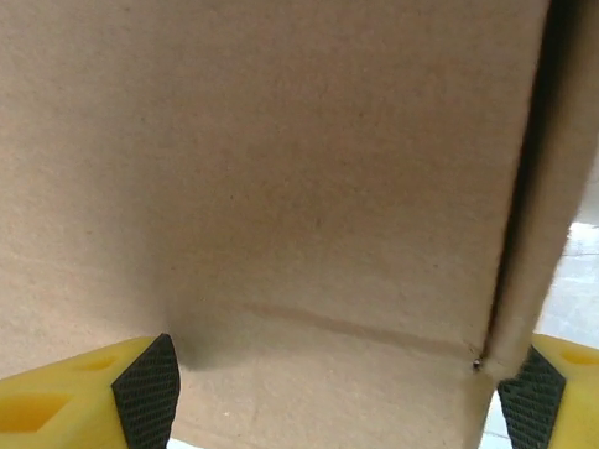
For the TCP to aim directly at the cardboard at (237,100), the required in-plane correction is 1.4 centimetres to the left and 5.2 centimetres up.
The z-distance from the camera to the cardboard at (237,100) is 6.8 centimetres.
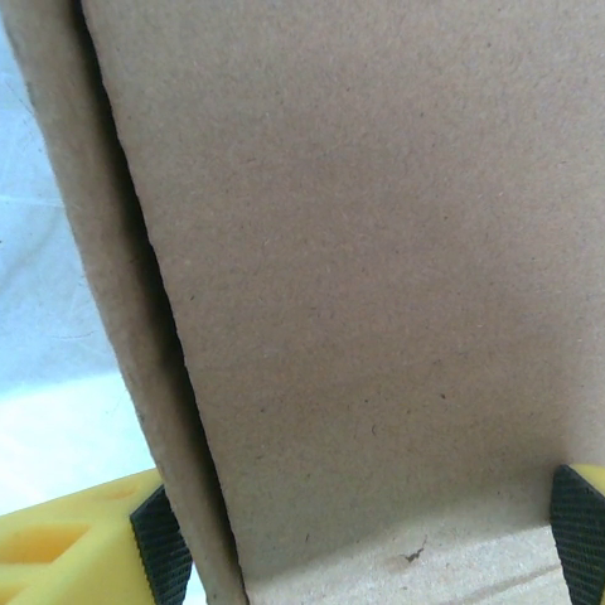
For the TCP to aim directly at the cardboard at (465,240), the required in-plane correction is 1.3 centimetres to the right and 5.0 centimetres up.
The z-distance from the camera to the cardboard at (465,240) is 7.0 centimetres.
